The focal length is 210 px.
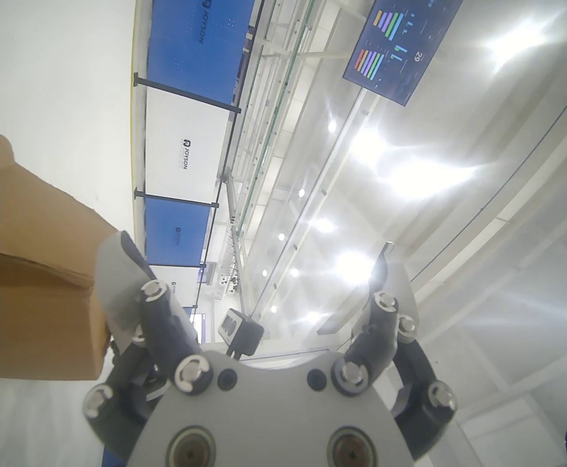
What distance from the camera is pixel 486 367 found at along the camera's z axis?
11.434 ft

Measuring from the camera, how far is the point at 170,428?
0.05m

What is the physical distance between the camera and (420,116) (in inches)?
140.82

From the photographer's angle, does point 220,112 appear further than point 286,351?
No

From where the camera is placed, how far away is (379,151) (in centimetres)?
411.3

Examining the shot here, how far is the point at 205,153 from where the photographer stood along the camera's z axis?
9.125 ft

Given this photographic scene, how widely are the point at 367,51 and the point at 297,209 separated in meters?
3.65

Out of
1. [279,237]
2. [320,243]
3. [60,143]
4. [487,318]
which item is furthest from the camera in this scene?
[279,237]

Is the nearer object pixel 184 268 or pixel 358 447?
pixel 358 447

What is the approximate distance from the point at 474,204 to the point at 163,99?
5.14m

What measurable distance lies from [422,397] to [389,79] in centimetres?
344.1

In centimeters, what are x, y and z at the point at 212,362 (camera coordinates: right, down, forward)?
(-1.9, 3.8, 6.2)

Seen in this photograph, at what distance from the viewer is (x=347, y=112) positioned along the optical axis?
13.491 feet

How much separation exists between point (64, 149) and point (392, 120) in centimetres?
473.5

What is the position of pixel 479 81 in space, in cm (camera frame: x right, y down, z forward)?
(320.6, -238.6, 299.0)

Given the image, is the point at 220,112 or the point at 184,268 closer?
the point at 220,112

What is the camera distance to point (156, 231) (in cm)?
340.0

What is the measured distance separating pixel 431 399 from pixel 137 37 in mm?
3121

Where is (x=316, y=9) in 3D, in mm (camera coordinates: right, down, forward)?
(734, -4054, 3562)

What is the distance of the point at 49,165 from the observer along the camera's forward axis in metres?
0.19

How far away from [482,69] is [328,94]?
2.60 metres

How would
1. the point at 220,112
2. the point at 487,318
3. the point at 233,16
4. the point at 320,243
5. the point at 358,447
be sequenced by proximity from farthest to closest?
1. the point at 320,243
2. the point at 487,318
3. the point at 220,112
4. the point at 233,16
5. the point at 358,447

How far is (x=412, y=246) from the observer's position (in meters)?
4.41
